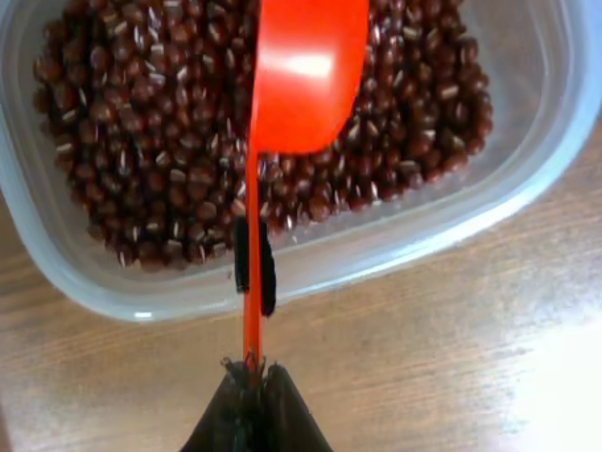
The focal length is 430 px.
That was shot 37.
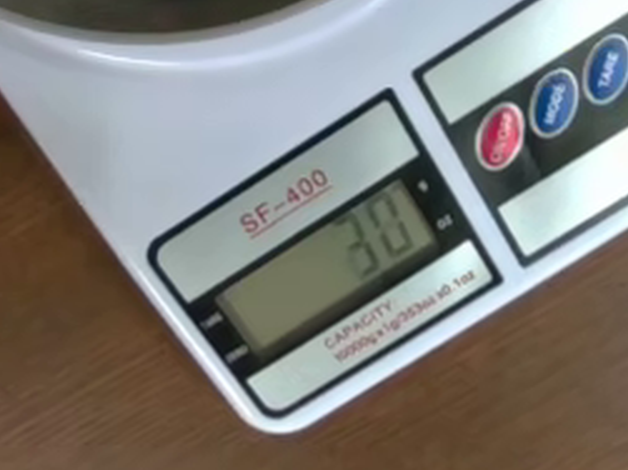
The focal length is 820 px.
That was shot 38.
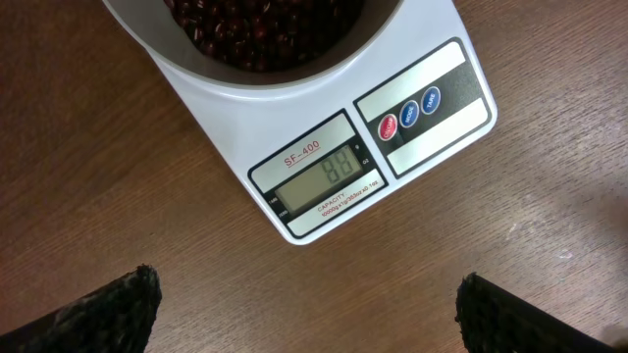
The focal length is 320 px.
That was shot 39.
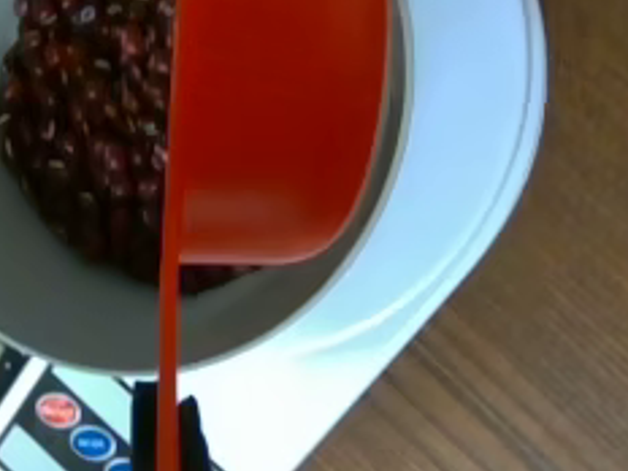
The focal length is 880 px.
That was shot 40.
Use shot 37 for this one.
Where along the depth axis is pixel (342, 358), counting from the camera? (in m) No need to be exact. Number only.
0.19
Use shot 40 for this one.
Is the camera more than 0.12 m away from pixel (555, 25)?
yes
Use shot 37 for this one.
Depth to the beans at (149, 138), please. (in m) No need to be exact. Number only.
0.13
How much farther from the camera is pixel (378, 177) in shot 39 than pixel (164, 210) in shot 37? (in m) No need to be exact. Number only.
0.06
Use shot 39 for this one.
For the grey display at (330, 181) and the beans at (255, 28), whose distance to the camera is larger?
grey display
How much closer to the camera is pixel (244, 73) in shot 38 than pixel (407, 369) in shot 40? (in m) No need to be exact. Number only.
0.07
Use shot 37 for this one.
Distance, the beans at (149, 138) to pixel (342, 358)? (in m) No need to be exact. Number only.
0.12
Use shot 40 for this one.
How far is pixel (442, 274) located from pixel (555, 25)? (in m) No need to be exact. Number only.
0.07
